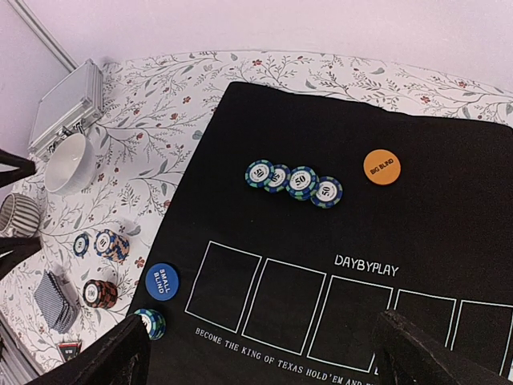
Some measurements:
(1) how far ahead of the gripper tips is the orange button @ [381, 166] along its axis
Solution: Still 23.7 centimeters.
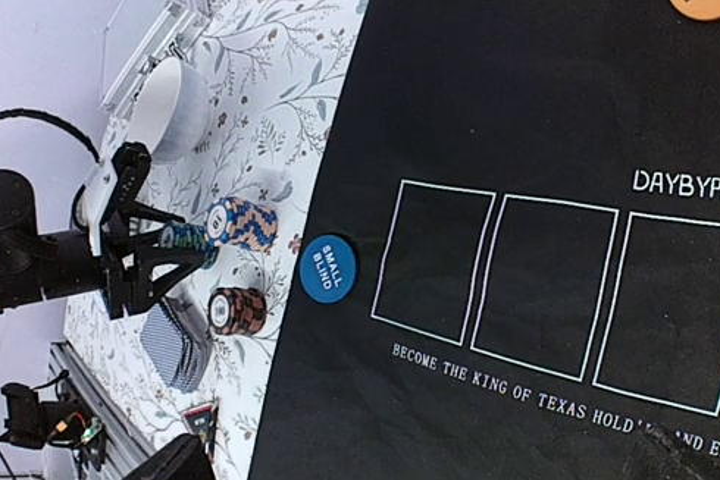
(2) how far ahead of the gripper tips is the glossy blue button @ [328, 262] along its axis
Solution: Still 24.3 centimeters.
